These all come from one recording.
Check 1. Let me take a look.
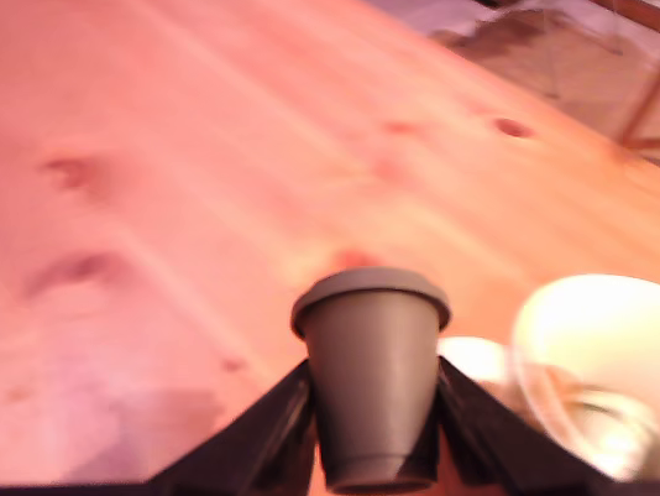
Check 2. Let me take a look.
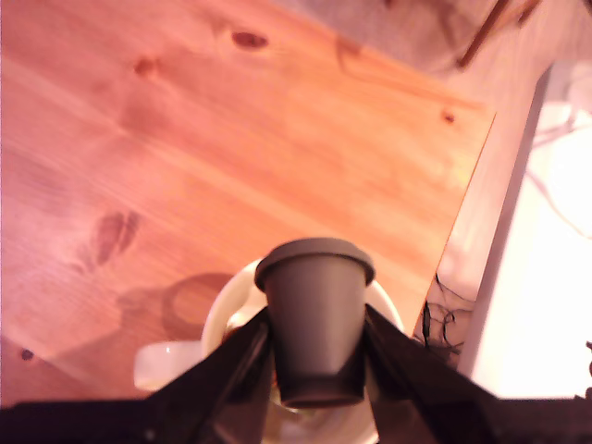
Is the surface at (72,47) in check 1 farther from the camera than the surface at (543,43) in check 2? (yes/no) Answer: no
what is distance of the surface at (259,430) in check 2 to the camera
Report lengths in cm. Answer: 10.4 centimeters
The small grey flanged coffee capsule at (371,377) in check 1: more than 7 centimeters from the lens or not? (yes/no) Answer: yes
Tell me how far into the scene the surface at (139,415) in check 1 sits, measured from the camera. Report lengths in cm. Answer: 21.7 centimeters
